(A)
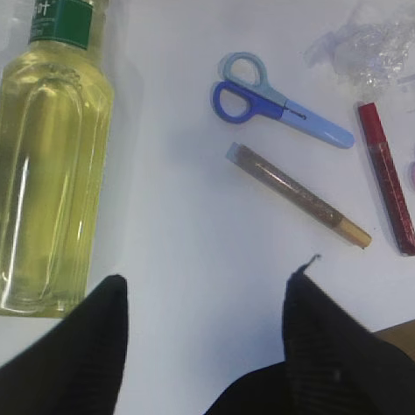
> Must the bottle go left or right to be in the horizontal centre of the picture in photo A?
right
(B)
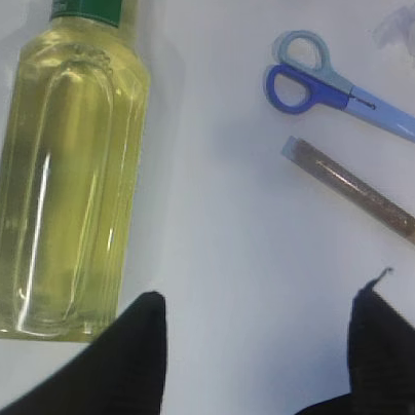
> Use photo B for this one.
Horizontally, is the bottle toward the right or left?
left
